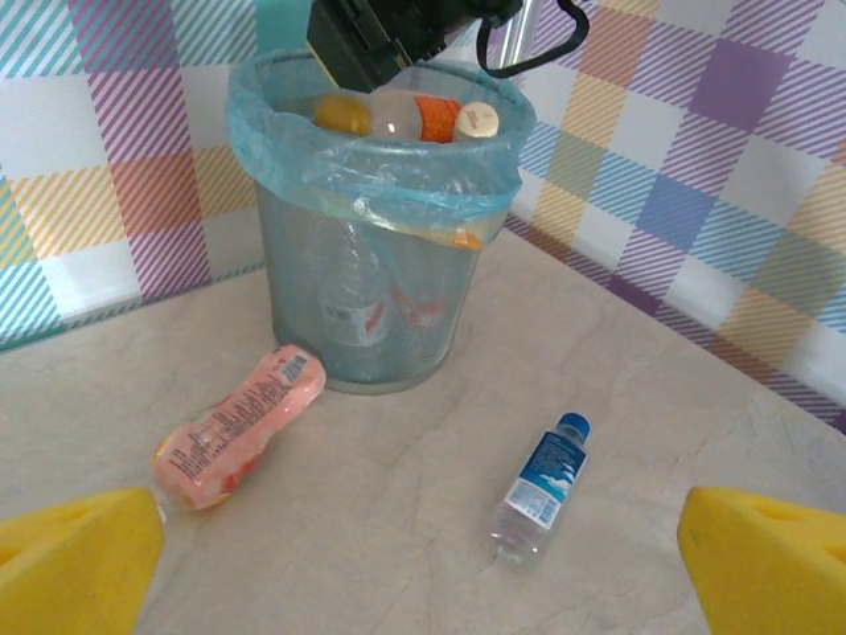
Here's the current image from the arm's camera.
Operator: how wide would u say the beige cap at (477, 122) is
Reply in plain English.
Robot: Something like 3.1cm.
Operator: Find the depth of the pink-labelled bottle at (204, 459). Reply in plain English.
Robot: I'd estimate 40.3cm.
